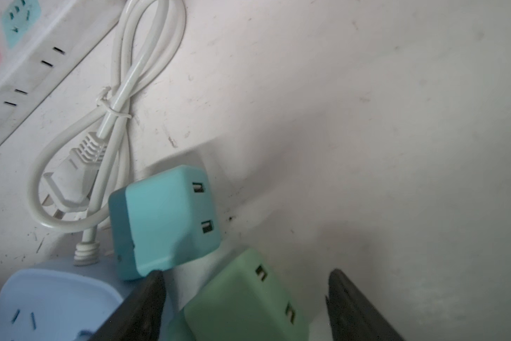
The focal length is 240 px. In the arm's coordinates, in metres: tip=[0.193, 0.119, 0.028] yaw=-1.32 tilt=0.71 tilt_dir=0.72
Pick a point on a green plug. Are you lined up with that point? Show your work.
Green plug: pixel (239, 312)
Where the gripper would land if it went straight down: (243, 281)
Offset right in the image ≈ -0.001 m
Offset up in the image ≈ -0.009 m
Image right, in the arm's axes = (cos(yaw), sin(yaw)) = (cos(-1.32), sin(-1.32)) = (0.248, -0.969)
Image up, in the arm's axes = (-sin(yaw), cos(yaw)) = (0.969, 0.248)
Move = offset right × image right + offset up × image up = -0.001 × (0.248, -0.969) + (-0.009) × (0.969, 0.248) = (-0.009, -0.001) m
Goal = tip + move = (0.193, 0.119) + (-0.009, -0.001) = (0.184, 0.118) m
Distance to move = √((-0.009)² + (-0.001)²) = 0.009 m
Lined up (within 0.02 m)? 0.009 < 0.02, so yes
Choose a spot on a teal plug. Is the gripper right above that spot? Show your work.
Teal plug: pixel (161, 220)
Where the gripper would land if it went straight down: (243, 281)
Offset right in the image ≈ -0.038 m
Offset up in the image ≈ 0.021 m
Image right, in the arm's axes = (cos(yaw), sin(yaw)) = (cos(-1.32), sin(-1.32)) = (0.248, -0.969)
Image up, in the arm's axes = (-sin(yaw), cos(yaw)) = (0.969, 0.248)
Move = offset right × image right + offset up × image up = -0.038 × (0.248, -0.969) + 0.021 × (0.969, 0.248) = (0.011, 0.042) m
Goal = tip + move = (0.193, 0.119) + (0.011, 0.042) = (0.204, 0.161) m
Distance to move = √(0.011² + 0.042²) = 0.043 m
Lined up (within 0.02 m)? 0.043 ≥ 0.02, so no
